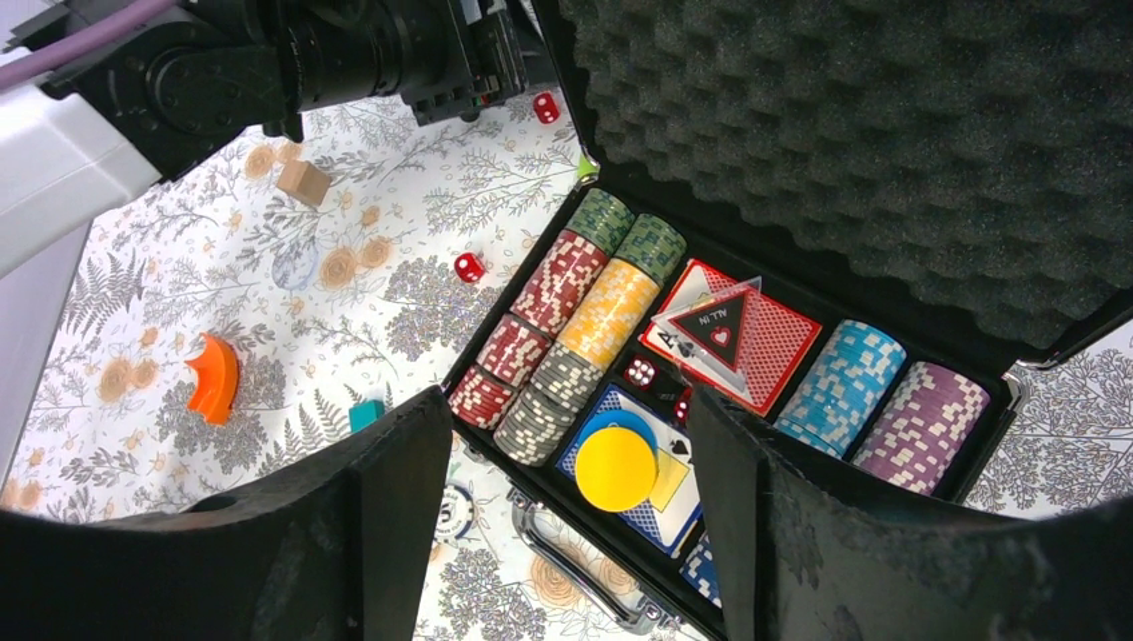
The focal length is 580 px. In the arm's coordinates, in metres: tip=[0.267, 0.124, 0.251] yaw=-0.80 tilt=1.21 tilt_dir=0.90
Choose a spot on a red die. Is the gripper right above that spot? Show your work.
Red die: at (548, 116)
Going straight down, the gripper lands at: (704, 466)
Gap right in the image ~ -0.103 m
Gap up in the image ~ 0.287 m
Image right, in the arm's axes = (cos(yaw), sin(yaw)) = (cos(-0.80), sin(-0.80)) = (0.697, -0.717)
Image up, in the arm's axes = (-sin(yaw), cos(yaw)) = (0.717, 0.697)
Move = gap right * image right + gap up * image up = -0.103 * (0.697, -0.717) + 0.287 * (0.717, 0.697) = (0.134, 0.274) m
Target = tip + move = (0.267, 0.124) + (0.134, 0.274) = (0.401, 0.398) m
Length of the move = sqrt(0.134**2 + 0.274**2) = 0.305 m
Lined up (within 0.02 m)? 0.305 >= 0.02, so no
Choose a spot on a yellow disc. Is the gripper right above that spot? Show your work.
Yellow disc: at (615, 464)
Going straight down, the gripper lands at: (704, 466)
Gap right in the image ~ -0.047 m
Gap up in the image ~ 0.001 m
Image right, in the arm's axes = (cos(yaw), sin(yaw)) = (cos(-0.80), sin(-0.80)) = (0.697, -0.717)
Image up, in the arm's axes = (-sin(yaw), cos(yaw)) = (0.717, 0.697)
Move = gap right * image right + gap up * image up = -0.047 * (0.697, -0.717) + 0.001 * (0.717, 0.697) = (-0.032, 0.034) m
Target = tip + move = (0.267, 0.124) + (-0.032, 0.034) = (0.235, 0.158) m
Length of the move = sqrt((-0.032)**2 + 0.034**2) = 0.047 m
Lined up (within 0.02 m)? 0.047 >= 0.02, so no
